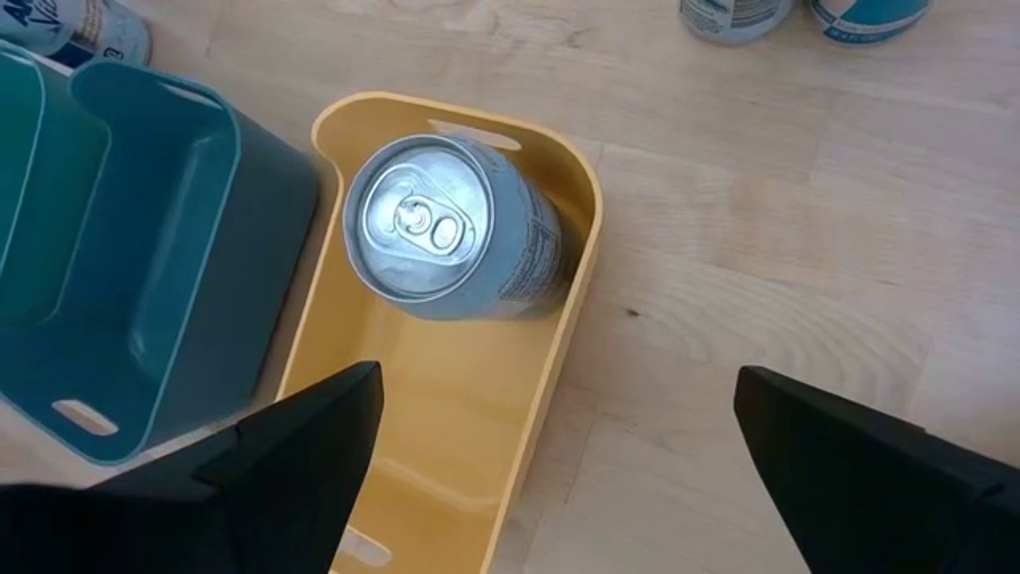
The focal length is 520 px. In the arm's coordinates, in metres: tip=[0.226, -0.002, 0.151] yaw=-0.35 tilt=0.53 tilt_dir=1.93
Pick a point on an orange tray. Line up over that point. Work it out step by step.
Orange tray: pixel (469, 369)
Spot straight below the gripper: (646, 336)
Offset right in the picture ≈ -0.095 m
Offset up in the picture ≈ -0.020 m
Picture right, in the arm's axes = (cos(yaw), sin(yaw)) = (cos(-0.35), sin(-0.35)) = (0.939, -0.343)
Picture up, in the arm's axes = (-sin(yaw), cos(yaw)) = (0.343, 0.939)
Move = offset right × picture right + offset up × picture up = -0.095 × (0.939, -0.343) + (-0.020) × (0.343, 0.939) = (-0.096, 0.014) m
Target = tip + move = (0.226, -0.002) + (-0.096, 0.014) = (0.130, 0.012) m
Length of the move = √((-0.096)² + 0.014²) = 0.097 m
Lined up to begin with (within 0.02 m)? 0.097 ≥ 0.02, so no
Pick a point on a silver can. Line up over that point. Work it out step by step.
Silver can: pixel (451, 225)
Spot straight below the gripper: (646, 336)
Offset right in the picture ≈ -0.046 m
Offset up in the picture ≈ 0.041 m
Picture right, in the arm's axes = (cos(yaw), sin(yaw)) = (cos(-0.35), sin(-0.35)) = (0.939, -0.343)
Picture up, in the arm's axes = (-sin(yaw), cos(yaw)) = (0.343, 0.939)
Move = offset right × picture right + offset up × picture up = -0.046 × (0.939, -0.343) + 0.041 × (0.343, 0.939) = (-0.029, 0.054) m
Target = tip + move = (0.226, -0.002) + (-0.029, 0.054) = (0.197, 0.052) m
Length of the move = √((-0.029)² + 0.054²) = 0.061 m
Lined up to begin with (within 0.02 m)? 0.061 ≥ 0.02, so no
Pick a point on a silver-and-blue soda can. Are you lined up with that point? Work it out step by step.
Silver-and-blue soda can: pixel (75, 31)
Spot straight below the gripper: (646, 336)
Offset right in the picture ≈ -0.362 m
Offset up in the picture ≈ 0.197 m
Picture right, in the arm's axes = (cos(yaw), sin(yaw)) = (cos(-0.35), sin(-0.35)) = (0.939, -0.343)
Picture up, in the arm's axes = (-sin(yaw), cos(yaw)) = (0.343, 0.939)
Move = offset right × picture right + offset up × picture up = -0.362 × (0.939, -0.343) + 0.197 × (0.343, 0.939) = (-0.272, 0.309) m
Target = tip + move = (0.226, -0.002) + (-0.272, 0.309) = (-0.046, 0.307) m
Length of the move = √((-0.272)² + 0.309²) = 0.412 m
Lined up (within 0.02 m)? 0.412 ≥ 0.02, so no
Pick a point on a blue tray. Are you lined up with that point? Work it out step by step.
Blue tray: pixel (136, 365)
Spot straight below the gripper: (646, 336)
Offset right in the picture ≈ -0.339 m
Offset up in the picture ≈ -0.028 m
Picture right, in the arm's axes = (cos(yaw), sin(yaw)) = (cos(-0.35), sin(-0.35)) = (0.939, -0.343)
Picture up, in the arm's axes = (-sin(yaw), cos(yaw)) = (0.343, 0.939)
Move = offset right × picture right + offset up × picture up = -0.339 × (0.939, -0.343) + (-0.028) × (0.343, 0.939) = (-0.328, 0.090) m
Target = tip + move = (0.226, -0.002) + (-0.328, 0.090) = (-0.102, 0.088) m
Length of the move = √((-0.328)² + 0.090²) = 0.340 m
Lined up (within 0.02 m)? 0.340 ≥ 0.02, so no
